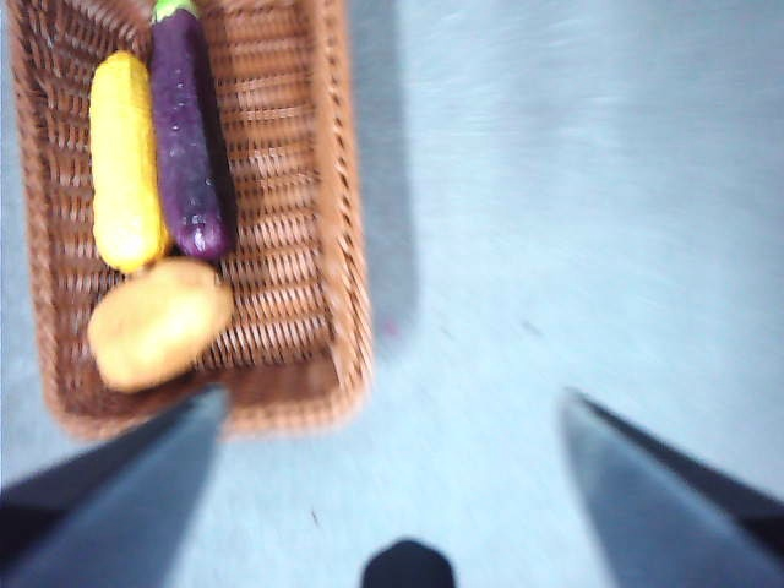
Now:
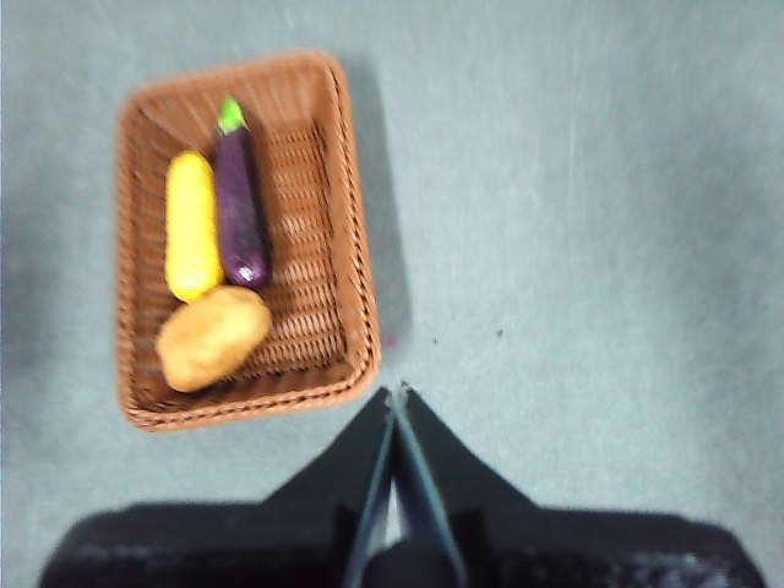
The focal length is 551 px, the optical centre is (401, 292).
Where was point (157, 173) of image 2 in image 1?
[77, 82]
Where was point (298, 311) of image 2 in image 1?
[272, 285]
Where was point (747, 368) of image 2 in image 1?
out of view
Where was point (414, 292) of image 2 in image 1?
[424, 264]
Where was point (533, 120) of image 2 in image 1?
[610, 19]
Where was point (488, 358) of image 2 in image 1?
[513, 358]
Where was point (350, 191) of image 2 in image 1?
[339, 133]
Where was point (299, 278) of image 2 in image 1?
[273, 240]
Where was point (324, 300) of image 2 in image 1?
[305, 272]
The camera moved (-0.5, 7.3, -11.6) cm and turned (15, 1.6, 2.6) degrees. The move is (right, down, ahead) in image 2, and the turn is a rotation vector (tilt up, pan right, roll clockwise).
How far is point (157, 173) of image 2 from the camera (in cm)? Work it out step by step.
In image 1: (77, 82)
Lens distortion: small
Without the rotation = (77, 82) rotated by (-15, -1.6, -2.6) degrees = (70, 248)
Disparity in x = 70 - 157 = -87 px
Pixels from centre = 70 - 401 = -331 px
Depth = (focal length × move right - pixels from centre × move ahead) / disparity = (551 × (-0.5) - (-331) × (-11.6)) / (-87) = (-275.5 - 3839.6) / (-87) = -4115.1 / (-87) = 47.3 cm
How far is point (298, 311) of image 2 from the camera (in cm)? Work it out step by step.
In image 1: (272, 285)
Lens distortion: small
Without the rotation = (272, 285) rotated by (-15, -1.6, -2.6) degrees = (254, 439)
Disparity in y = 439 - 311 = 128 px
Pixels from centre = 439 - 292 = 147 px
Depth = (focal length × move down - pixels from centre × move ahead) / disparity = (551 × 7.3 - 147 × (-11.6)) / 128 = (4022.3 - (-1705.2)) / 128 = 5727.5 / 128 = 44.7 cm
